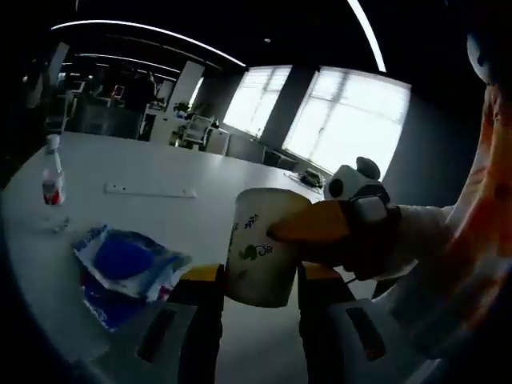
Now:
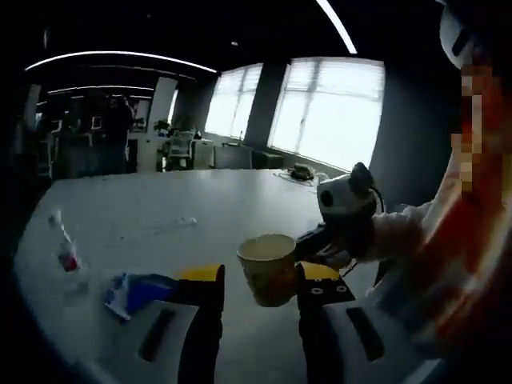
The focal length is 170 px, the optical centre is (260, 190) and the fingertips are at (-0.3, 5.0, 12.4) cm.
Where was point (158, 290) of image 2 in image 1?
[135, 249]
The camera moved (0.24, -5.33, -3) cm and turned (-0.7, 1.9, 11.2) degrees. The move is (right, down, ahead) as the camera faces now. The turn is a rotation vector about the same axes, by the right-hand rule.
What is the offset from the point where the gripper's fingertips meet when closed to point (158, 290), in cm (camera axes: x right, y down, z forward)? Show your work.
Same point in image 1: (135, 249)
Lens distortion: too large to triangulate
Depth ≈ 22.4 cm
Right of the camera ≈ -18.6 cm
Down from the camera ≈ 18.2 cm
From the fingertips = (right, down, depth) - fingertips = (-18.6, 18.2, 22.4) - (-0.3, 5.0, 12.4) = (-18.3, 13.2, 10.0) cm
Would closing now pinch that exact spot? no
